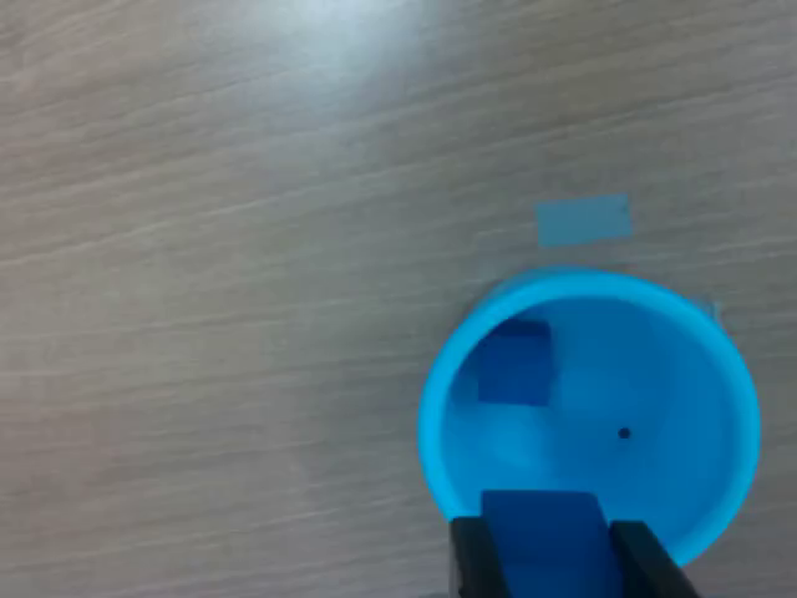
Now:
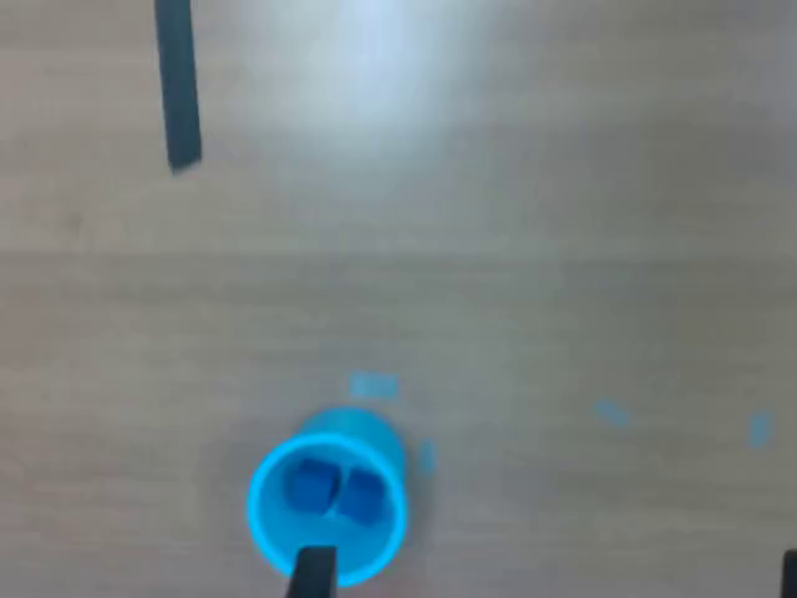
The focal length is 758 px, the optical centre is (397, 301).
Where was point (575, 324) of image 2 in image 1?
out of view
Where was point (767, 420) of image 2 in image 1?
out of view
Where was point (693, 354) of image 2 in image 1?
out of view
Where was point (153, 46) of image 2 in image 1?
out of view
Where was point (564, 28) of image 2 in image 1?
out of view
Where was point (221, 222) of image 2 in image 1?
out of view
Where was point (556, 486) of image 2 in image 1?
out of view
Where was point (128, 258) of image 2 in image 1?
[110, 76]
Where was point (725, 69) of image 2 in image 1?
out of view
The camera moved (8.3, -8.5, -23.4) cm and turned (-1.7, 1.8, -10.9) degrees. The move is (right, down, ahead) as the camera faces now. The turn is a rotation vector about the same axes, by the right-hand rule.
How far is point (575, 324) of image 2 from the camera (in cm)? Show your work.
Match in image 1: out of view, so can't triangulate
Depth ≈ 49.7 cm
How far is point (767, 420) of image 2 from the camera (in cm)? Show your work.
Match in image 1: out of view, so can't triangulate
Depth ≈ 49.7 cm
